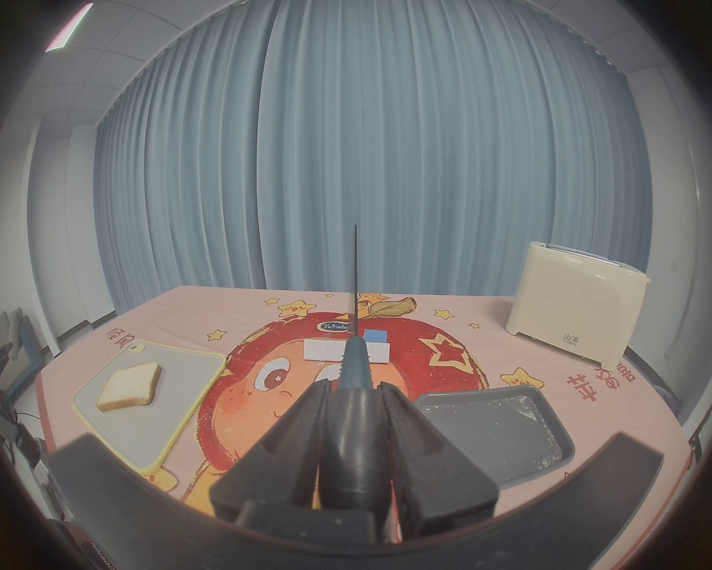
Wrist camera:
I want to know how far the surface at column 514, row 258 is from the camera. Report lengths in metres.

0.852 metres

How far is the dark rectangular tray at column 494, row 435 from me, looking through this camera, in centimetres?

12.6 centimetres

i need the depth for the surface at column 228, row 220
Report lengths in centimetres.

94.7 centimetres

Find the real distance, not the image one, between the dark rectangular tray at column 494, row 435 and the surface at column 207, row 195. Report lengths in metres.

1.466 metres

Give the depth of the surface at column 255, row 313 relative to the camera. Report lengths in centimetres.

37.6 centimetres

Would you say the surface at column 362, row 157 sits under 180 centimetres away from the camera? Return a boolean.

True

